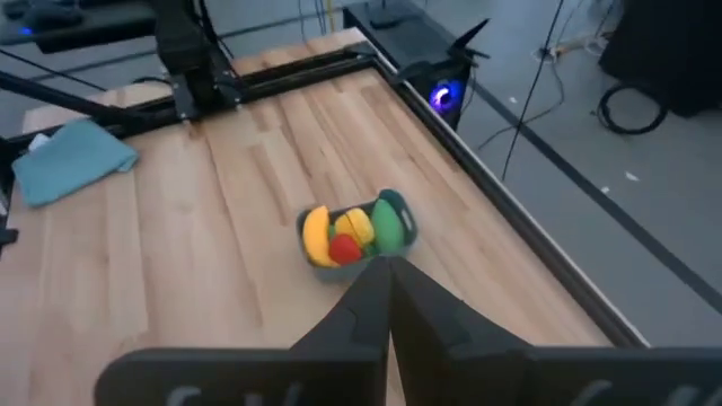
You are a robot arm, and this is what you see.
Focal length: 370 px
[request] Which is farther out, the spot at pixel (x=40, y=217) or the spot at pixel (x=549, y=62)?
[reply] The spot at pixel (x=549, y=62)
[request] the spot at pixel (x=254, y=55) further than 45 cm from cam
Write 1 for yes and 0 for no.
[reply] 1
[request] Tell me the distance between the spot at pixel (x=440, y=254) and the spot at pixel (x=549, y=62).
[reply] Approx. 229.4 cm
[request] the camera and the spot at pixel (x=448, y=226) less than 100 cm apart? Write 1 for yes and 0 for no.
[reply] 1
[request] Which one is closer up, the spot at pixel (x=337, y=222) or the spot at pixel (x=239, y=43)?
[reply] The spot at pixel (x=337, y=222)
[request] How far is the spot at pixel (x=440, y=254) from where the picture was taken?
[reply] Approx. 53.5 cm
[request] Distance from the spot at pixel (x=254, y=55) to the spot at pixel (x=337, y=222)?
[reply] Approx. 56.4 cm
